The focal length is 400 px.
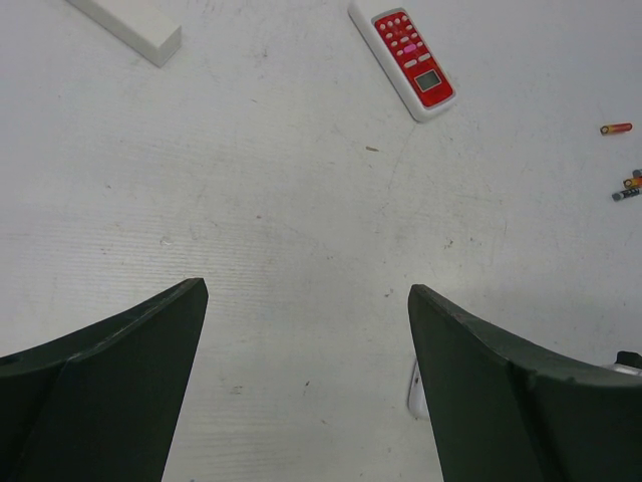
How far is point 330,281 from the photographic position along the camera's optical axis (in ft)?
1.052

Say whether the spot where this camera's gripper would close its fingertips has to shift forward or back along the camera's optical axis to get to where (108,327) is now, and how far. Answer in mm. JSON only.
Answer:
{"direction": "back", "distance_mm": 54}

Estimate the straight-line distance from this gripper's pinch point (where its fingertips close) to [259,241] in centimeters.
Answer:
16.5

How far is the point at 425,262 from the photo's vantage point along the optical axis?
353 mm

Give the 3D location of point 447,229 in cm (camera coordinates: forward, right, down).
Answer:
(36.7, 12.0, -1.5)

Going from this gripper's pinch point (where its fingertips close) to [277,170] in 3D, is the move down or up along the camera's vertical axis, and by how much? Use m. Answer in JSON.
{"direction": "up", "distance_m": 0.079}

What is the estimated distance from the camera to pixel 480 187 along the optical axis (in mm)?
389

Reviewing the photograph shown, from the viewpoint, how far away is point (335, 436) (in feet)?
0.983

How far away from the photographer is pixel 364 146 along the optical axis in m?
0.354

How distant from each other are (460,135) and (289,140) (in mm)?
179

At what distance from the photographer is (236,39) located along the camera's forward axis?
33.2 cm

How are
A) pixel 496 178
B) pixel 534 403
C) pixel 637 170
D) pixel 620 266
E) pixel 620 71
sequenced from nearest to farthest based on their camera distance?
pixel 534 403 < pixel 496 178 < pixel 620 266 < pixel 637 170 < pixel 620 71

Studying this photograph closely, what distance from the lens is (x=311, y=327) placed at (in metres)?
0.309

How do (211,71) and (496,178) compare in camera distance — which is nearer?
(211,71)

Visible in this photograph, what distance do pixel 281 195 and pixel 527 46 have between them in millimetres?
352

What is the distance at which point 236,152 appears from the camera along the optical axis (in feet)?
1.034

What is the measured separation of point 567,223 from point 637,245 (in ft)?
0.348

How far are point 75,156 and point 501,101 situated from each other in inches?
15.90

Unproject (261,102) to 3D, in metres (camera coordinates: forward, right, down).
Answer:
(0.329, -0.048, -0.119)

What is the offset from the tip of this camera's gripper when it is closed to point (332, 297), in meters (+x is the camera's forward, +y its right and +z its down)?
(0.170, 0.016, 0.025)

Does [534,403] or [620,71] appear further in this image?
[620,71]

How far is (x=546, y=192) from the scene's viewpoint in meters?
0.416

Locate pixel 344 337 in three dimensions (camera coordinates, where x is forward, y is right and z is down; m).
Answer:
(0.316, 0.021, 0.074)

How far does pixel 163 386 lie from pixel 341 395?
21.9 cm

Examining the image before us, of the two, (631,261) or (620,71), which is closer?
(631,261)

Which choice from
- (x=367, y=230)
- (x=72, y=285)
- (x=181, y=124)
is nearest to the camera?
(x=72, y=285)

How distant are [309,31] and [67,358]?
0.358m
